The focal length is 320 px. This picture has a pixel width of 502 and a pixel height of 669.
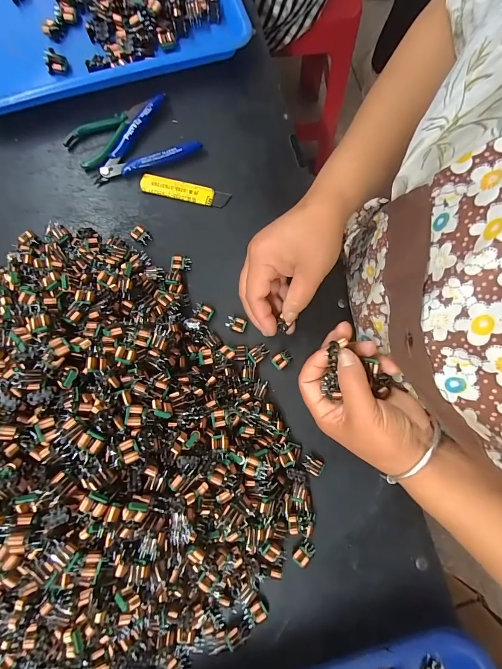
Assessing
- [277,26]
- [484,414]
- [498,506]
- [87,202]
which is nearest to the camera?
[484,414]

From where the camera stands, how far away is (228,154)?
36.5cm

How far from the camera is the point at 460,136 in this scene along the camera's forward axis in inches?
7.73

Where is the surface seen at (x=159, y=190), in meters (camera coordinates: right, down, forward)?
(-0.100, -0.157, 0.349)

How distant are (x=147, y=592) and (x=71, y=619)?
0.05 metres

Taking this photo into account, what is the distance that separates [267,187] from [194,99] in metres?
0.15

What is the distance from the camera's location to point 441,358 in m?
0.20

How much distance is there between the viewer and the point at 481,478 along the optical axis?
0.23 m

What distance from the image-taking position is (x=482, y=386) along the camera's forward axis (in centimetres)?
18.0

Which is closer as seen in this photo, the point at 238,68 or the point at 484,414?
the point at 484,414

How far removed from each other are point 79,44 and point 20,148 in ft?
0.47

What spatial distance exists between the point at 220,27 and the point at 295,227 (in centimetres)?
31.6

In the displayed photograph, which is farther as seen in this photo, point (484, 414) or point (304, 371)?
point (304, 371)

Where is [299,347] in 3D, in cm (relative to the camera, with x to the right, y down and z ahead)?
(5.0, 1.4, 32.7)

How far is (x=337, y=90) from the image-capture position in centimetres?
85.9

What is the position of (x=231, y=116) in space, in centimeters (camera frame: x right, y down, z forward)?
(-2.3, -25.8, 37.7)

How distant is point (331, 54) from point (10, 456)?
99.3 cm

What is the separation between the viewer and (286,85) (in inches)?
43.39

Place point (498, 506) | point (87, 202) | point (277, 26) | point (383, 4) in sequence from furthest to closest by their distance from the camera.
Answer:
point (383, 4)
point (277, 26)
point (87, 202)
point (498, 506)

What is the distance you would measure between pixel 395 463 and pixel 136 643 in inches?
9.47

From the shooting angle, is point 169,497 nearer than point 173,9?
Yes

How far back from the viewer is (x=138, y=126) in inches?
13.85

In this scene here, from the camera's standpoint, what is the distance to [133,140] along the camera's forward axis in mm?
353
